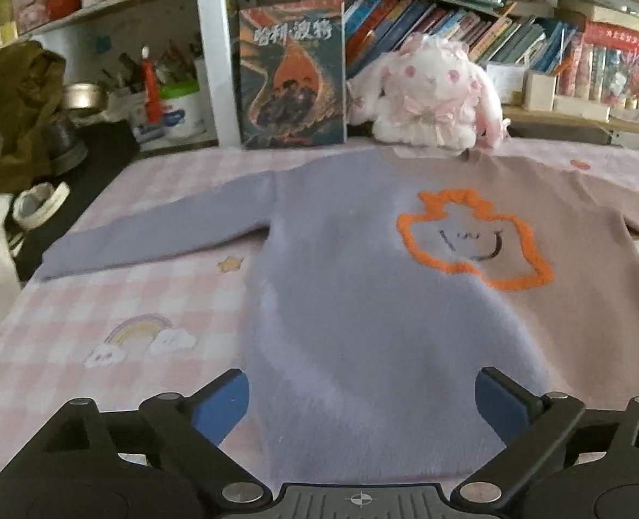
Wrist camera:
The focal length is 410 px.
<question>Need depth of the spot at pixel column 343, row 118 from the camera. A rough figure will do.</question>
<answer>~573 mm</answer>
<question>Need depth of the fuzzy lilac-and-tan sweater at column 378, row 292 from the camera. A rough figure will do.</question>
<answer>~311 mm</answer>
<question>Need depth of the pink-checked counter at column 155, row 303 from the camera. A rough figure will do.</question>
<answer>~345 mm</answer>
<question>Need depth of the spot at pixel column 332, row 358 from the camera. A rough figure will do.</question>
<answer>~268 mm</answer>
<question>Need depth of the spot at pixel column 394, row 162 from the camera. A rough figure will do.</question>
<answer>~524 mm</answer>
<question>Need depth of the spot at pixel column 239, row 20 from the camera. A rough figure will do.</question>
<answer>~553 mm</answer>
